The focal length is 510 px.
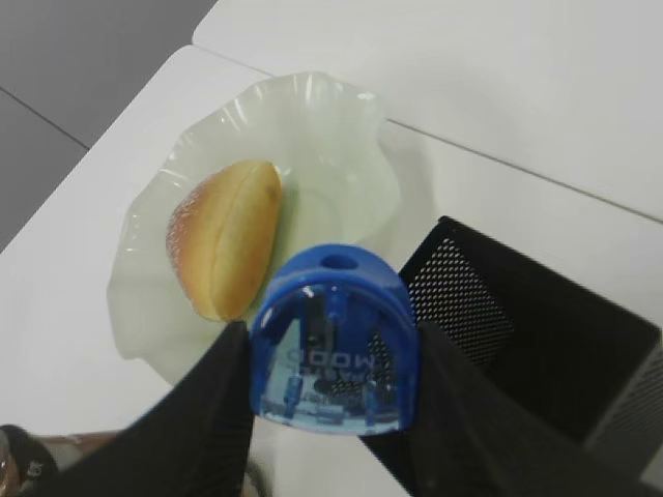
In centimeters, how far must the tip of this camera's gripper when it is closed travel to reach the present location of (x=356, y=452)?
16.4

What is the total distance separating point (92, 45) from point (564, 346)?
0.967 meters

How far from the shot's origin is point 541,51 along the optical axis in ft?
1.056

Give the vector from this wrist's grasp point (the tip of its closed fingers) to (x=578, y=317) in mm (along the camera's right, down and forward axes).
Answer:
(76, 2, 36)

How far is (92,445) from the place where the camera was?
0.211 m

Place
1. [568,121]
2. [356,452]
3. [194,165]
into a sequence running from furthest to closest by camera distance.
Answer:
[194,165] → [568,121] → [356,452]

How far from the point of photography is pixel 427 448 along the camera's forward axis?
0.099 m

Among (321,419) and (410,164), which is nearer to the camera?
(321,419)

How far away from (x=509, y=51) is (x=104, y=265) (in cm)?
39.0

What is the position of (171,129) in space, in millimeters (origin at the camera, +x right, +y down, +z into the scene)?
(-170, -104, 534)

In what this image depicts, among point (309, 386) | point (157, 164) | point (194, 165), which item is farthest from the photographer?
point (157, 164)

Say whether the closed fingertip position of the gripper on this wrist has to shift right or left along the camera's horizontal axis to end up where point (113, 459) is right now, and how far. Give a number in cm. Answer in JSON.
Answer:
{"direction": "left", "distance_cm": 2.8}

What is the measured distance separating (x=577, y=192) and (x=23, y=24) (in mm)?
937

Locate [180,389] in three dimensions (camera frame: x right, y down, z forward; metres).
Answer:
(-0.026, 0.027, 0.087)

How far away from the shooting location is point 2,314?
1.790 ft

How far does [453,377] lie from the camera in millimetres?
90

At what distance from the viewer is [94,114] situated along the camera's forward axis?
0.992m

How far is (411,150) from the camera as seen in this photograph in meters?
0.342

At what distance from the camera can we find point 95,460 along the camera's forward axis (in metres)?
0.068

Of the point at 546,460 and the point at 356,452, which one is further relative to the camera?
the point at 356,452

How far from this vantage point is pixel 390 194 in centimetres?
27.8

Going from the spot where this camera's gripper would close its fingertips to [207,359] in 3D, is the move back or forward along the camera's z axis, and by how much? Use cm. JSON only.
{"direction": "back", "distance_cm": 2.4}

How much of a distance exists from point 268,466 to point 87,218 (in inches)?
14.61

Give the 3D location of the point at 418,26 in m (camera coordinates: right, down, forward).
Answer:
(0.066, -0.158, 0.398)

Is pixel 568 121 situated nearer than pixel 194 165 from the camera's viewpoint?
Yes

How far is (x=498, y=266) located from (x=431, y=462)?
0.087m

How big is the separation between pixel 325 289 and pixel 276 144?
302 millimetres
